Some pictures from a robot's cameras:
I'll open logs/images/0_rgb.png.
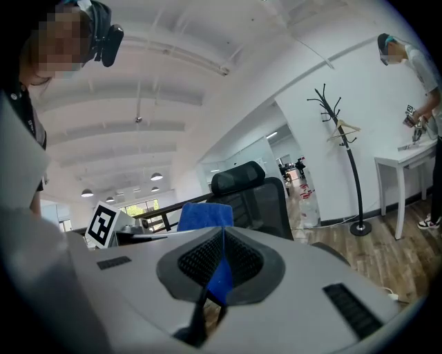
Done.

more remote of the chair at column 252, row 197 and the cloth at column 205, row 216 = the chair
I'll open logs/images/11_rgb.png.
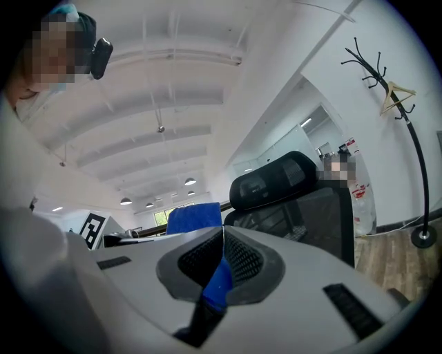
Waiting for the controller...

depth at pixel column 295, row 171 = 0.34 metres
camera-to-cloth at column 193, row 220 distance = 0.16 metres
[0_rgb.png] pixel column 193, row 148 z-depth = 3.48 metres
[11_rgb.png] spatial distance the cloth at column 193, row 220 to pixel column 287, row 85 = 1.84 metres
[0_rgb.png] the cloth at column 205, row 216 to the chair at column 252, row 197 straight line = 0.54 metres
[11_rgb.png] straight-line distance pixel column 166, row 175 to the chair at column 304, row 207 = 5.90 metres
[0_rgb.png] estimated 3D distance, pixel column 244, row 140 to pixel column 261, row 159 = 1.05 metres
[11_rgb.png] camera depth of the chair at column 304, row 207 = 0.32 metres
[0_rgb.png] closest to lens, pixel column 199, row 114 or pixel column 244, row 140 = pixel column 199, row 114
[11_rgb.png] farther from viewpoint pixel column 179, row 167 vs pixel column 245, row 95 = pixel column 179, row 167
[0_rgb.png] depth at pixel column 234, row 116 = 1.97 metres
